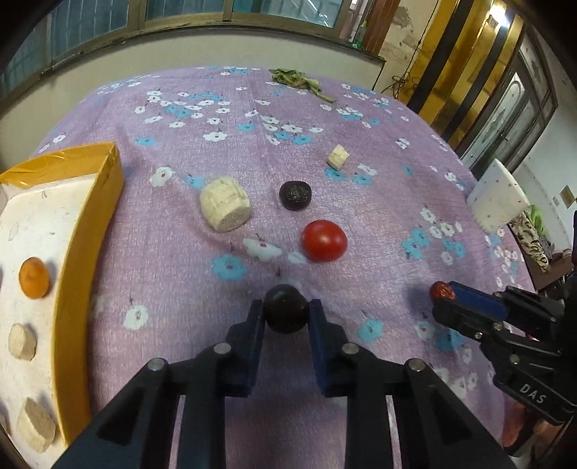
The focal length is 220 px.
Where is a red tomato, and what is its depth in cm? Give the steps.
Pixel: (323, 240)
Opposite edges: (301, 240), (347, 240)
Apparent span = 347 - 301 = 46 px
Real span: about 3.1 cm
Distance = focal length * real span / apparent span = 220 * 3.1 / 46 = 14.8 cm
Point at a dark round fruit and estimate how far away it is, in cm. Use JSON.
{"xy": [285, 306], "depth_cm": 11.2}
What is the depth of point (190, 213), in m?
0.155
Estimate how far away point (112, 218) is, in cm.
14.2
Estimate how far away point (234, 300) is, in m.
0.133
